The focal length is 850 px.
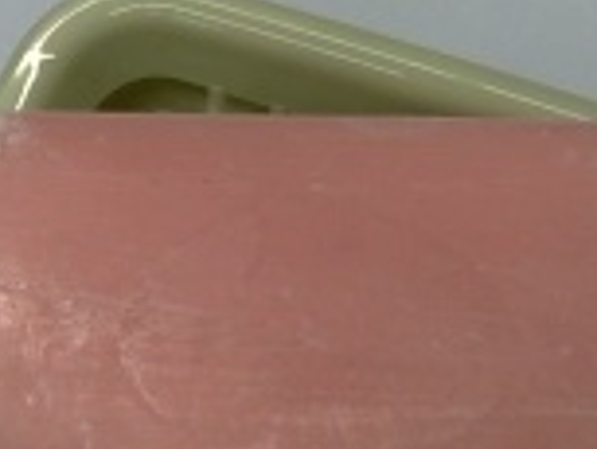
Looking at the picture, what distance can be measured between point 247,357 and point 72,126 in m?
0.030

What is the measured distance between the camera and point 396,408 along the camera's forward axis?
0.228 feet

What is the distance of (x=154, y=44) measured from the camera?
4.95 inches

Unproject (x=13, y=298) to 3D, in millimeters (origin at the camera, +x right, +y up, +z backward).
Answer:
(-25, -6, -72)

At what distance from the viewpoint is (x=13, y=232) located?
75 mm

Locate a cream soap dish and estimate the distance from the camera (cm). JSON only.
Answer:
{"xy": [509, 87], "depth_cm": 11.7}

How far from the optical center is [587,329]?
7.5cm

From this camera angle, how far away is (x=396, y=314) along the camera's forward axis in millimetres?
74

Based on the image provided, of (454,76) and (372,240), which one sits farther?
(454,76)

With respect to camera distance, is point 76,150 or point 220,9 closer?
point 76,150

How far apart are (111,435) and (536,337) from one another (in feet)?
0.120

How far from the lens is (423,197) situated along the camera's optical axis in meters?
0.080

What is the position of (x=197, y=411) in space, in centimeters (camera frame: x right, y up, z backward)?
(-0.8, -1.5, -6.8)

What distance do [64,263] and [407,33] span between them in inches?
3.99

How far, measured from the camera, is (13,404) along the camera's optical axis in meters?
0.067

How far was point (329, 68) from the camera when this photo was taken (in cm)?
12.0

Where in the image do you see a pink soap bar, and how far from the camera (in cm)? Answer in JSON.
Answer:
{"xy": [321, 388], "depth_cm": 7.0}
